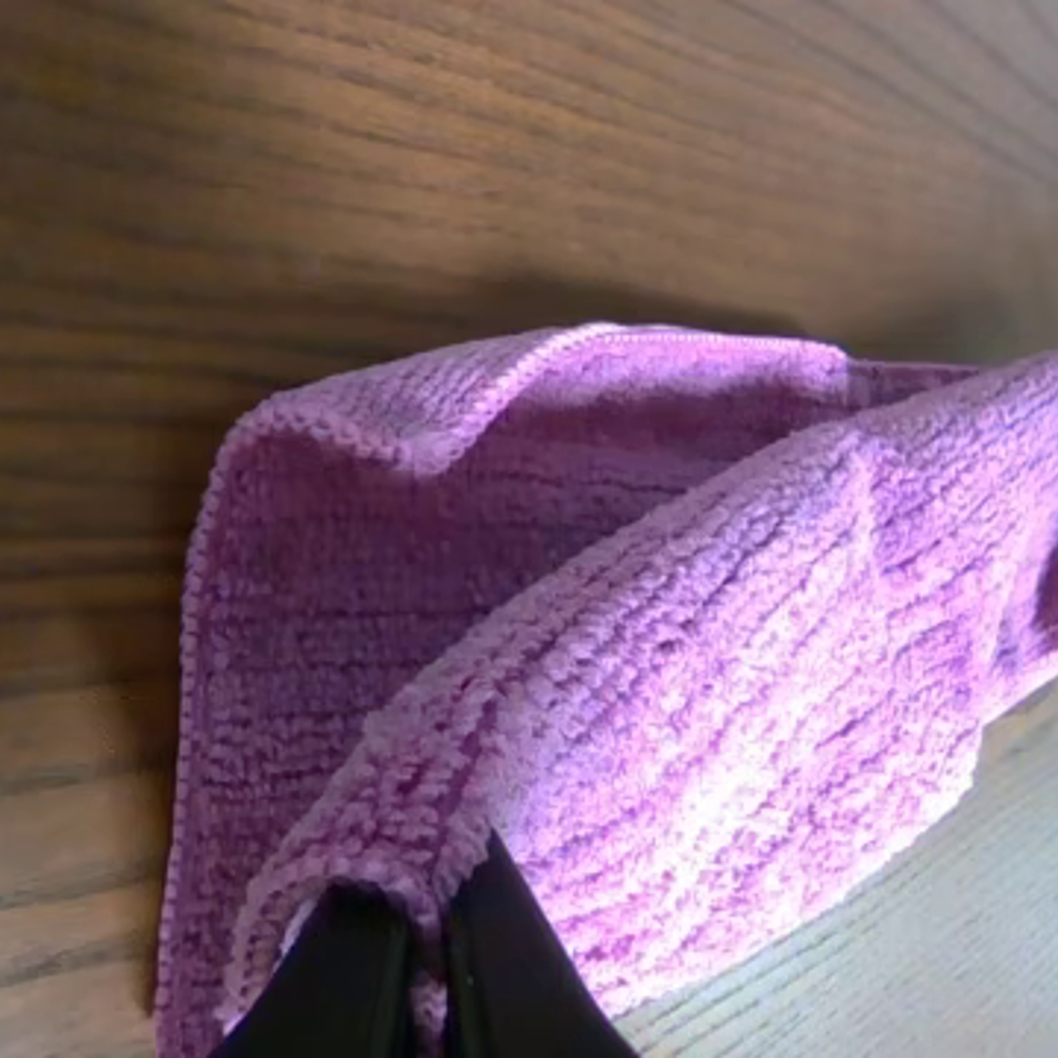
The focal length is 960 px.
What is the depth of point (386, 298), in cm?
15.0
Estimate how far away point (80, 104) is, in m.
0.119
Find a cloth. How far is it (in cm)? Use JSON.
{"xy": [639, 583], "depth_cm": 14.3}
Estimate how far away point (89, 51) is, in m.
0.120
